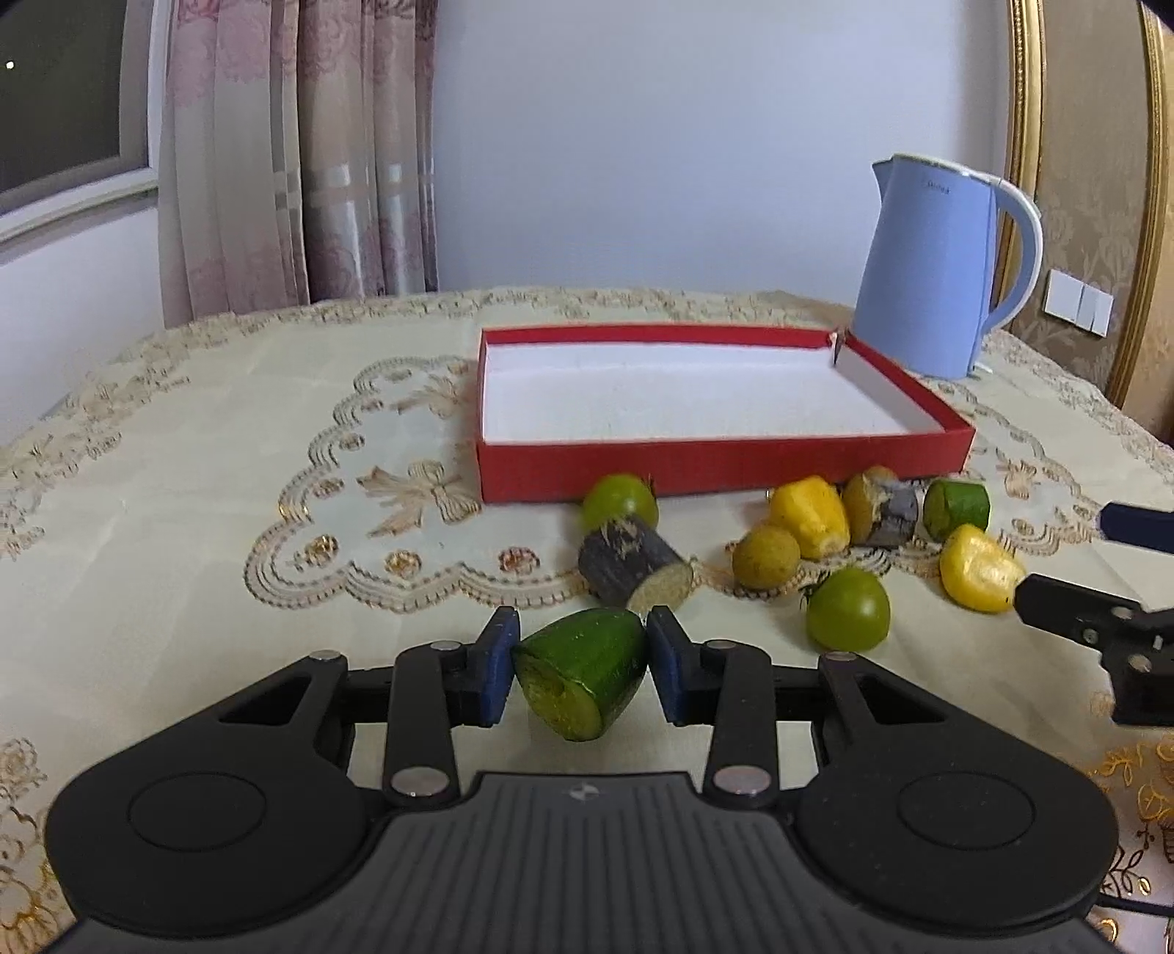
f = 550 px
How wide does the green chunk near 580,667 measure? Best guess: 3.2 cm.
